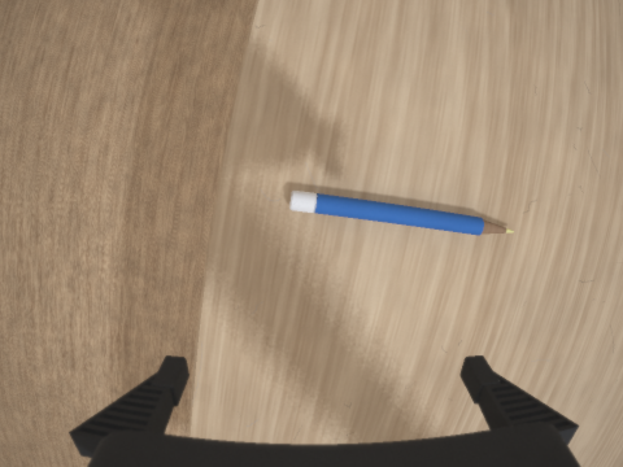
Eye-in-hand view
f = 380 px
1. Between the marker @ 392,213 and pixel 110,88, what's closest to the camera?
The marker @ 392,213.
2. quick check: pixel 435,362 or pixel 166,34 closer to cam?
Pixel 435,362.
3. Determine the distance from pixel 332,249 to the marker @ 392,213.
0.042 m.
